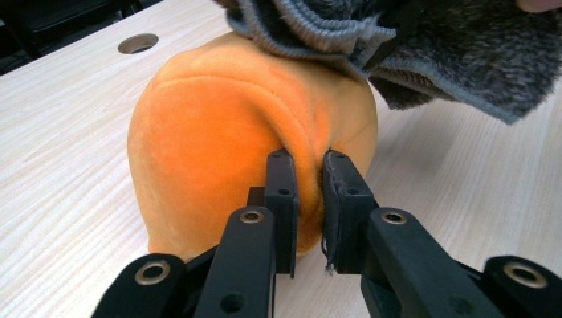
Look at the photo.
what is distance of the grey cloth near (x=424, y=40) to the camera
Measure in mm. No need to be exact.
121 mm
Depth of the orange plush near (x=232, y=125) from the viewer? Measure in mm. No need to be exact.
99 mm
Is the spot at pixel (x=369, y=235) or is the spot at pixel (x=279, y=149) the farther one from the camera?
The spot at pixel (x=279, y=149)
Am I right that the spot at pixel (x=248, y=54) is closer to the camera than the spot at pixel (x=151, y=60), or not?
Yep
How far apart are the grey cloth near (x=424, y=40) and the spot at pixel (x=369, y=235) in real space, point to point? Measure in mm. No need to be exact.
93 mm
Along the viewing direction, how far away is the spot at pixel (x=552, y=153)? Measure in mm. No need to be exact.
202 mm
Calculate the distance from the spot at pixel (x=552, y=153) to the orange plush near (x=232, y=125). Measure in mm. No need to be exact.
233 mm
